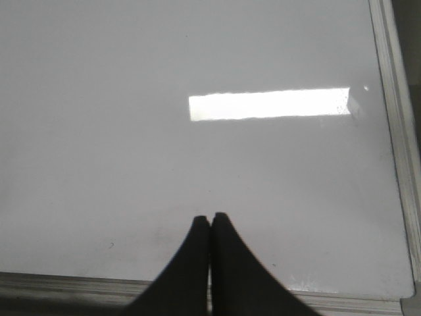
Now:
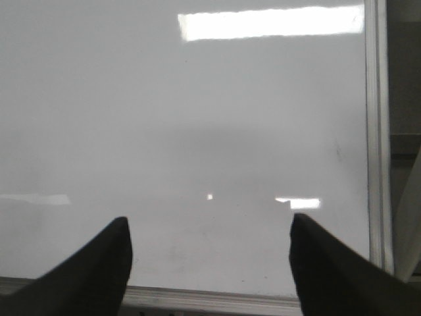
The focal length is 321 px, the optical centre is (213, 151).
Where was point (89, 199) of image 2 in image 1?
[66, 172]
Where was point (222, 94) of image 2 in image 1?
[223, 63]
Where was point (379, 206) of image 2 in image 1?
[410, 174]
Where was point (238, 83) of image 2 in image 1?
[240, 52]
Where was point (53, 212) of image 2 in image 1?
[22, 188]
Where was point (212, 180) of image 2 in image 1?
[208, 150]
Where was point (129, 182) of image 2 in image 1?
[114, 154]
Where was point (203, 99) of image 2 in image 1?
[202, 68]
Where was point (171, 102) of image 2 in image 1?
[168, 72]
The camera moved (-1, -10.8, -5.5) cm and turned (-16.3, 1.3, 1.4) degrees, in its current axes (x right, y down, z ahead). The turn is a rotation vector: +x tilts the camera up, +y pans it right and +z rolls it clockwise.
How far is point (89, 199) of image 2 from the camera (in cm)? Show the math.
Same point in image 1: (66, 172)
Lens distortion: small
Corrected for the turn = (66, 172) rotated by (16.3, -1.3, -1.4) degrees = (53, 83)
Parallax in y = 83 - 199 = -116 px
Pixels from centre = 83 - 151 = -68 px
Depth = (focal length * move down - pixels from centre * move ahead) / parallax = (321 * (-10.8) - (-68) * (-5.5)) / (-116) = (-3466.8 - 374) / (-116) = -3840.8 / (-116) = 33.1 cm
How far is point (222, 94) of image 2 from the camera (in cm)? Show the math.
Same point in image 1: (223, 63)
Lens distortion: small
Corrected for the turn = (223, 63) rotated by (16.3, -1.3, -1.4) degrees = (213, -47)
Parallax in y = -47 - 94 = -141 px
Pixels from centre = -47 - 151 = -198 px
Depth = (focal length * move down - pixels from centre * move ahead) / parallax = (321 * (-10.8) - (-198) * (-5.5)) / (-141) = (-3466.8 - 1089) / (-141) = -4555.8 / (-141) = 32.3 cm
